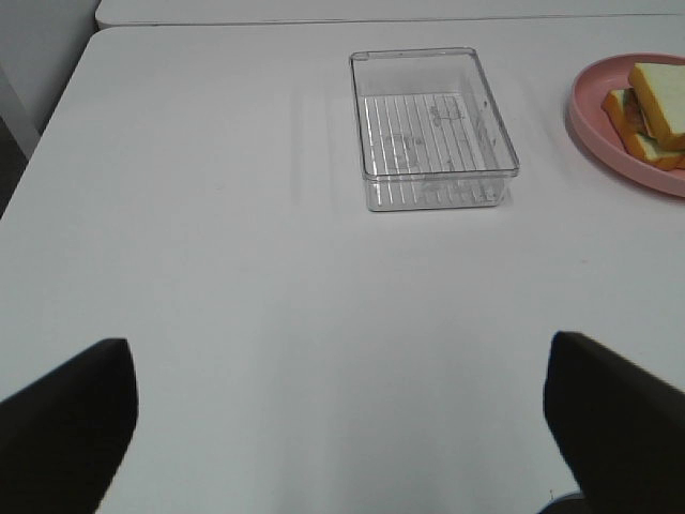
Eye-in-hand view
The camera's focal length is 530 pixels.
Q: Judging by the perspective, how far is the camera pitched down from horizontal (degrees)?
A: 52°
